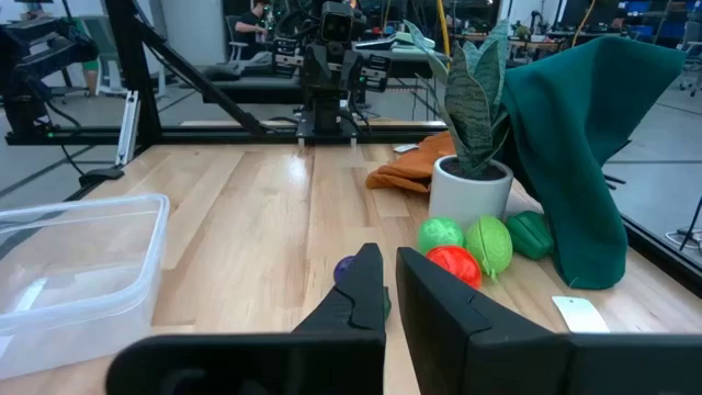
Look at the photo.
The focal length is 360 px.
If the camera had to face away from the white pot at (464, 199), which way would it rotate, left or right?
left
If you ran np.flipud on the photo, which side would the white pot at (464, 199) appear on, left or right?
right
